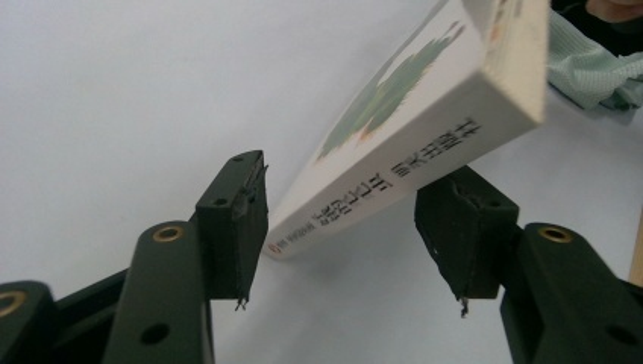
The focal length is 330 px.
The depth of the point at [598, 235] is 8.3 in.
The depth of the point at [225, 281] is 3.3 in.
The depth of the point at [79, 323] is 2.5 in.
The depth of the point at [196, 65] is 8.9 in.
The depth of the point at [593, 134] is 10.8 in.
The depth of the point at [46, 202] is 6.1 in.
